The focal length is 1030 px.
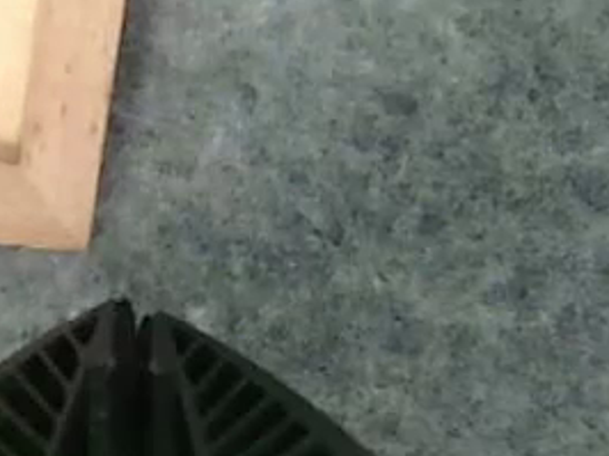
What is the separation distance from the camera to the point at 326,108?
0.14 metres

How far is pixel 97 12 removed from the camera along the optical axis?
0.13 meters

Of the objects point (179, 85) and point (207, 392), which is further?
point (179, 85)

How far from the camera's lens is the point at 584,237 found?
6.12 inches

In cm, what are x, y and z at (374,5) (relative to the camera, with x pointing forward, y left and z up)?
(14.4, -1.0, 3.1)

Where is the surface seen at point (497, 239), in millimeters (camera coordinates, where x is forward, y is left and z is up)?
(152, -28, -2)

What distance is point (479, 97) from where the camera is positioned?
0.15 m

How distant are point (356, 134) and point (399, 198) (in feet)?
0.04

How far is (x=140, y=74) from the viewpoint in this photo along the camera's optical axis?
0.14 meters

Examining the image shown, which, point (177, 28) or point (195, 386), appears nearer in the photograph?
point (195, 386)

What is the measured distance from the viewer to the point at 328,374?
14.7 cm

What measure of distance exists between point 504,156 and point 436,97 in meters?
0.01

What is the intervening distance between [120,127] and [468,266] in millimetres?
54

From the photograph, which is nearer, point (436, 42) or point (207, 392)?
point (207, 392)

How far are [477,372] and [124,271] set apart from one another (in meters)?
0.05

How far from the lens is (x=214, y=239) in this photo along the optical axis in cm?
14.0

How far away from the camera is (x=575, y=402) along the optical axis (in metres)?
0.16

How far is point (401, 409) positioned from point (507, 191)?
0.04 meters

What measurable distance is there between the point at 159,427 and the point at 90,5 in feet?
0.17

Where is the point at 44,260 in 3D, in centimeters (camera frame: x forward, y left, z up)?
(13.4, 3.4, -0.4)

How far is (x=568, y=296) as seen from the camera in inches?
6.12
